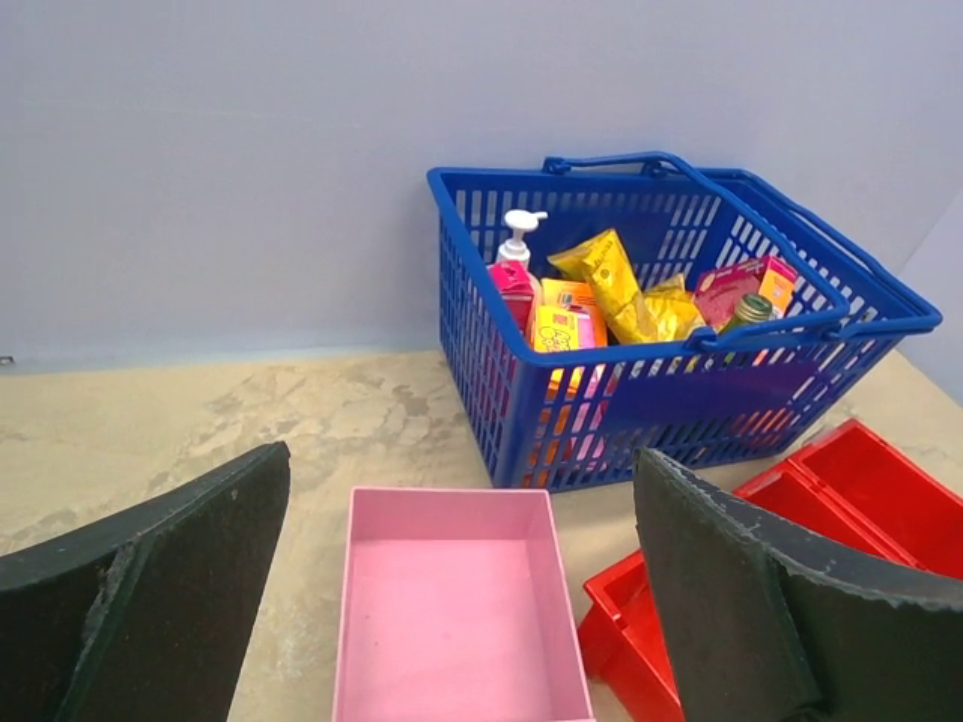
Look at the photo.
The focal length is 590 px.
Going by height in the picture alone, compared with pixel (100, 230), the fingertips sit lower.
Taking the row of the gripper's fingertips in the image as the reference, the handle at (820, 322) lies above it.
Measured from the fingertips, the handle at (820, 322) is 37.9 centimetres away.
